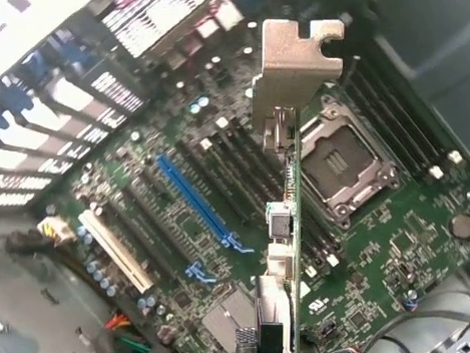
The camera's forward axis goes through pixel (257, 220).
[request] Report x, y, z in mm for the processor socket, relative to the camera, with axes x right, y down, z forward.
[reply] [77, -47, 344]
